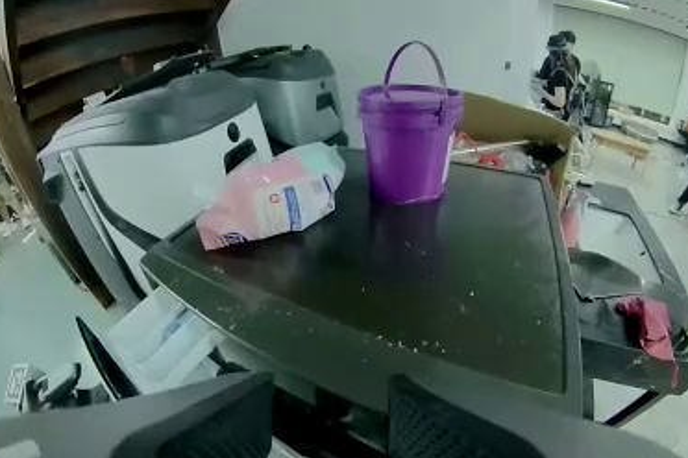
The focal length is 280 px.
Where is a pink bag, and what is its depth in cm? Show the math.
Position in the image: (269, 194)
Edges: (263, 165), (280, 235)
Apparent span = sqrt((280 - 263)^2 + (235 - 165)^2) = 72 px
Physical span ≈ 10.2 cm
Depth = focal length * physical span / apparent span = 280 * 10.2 / 72 = 39.7 cm
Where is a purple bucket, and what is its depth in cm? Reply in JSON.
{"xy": [409, 139], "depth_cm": 38.1}
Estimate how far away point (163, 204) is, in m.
0.591
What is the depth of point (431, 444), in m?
0.068
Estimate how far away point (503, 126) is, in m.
0.865
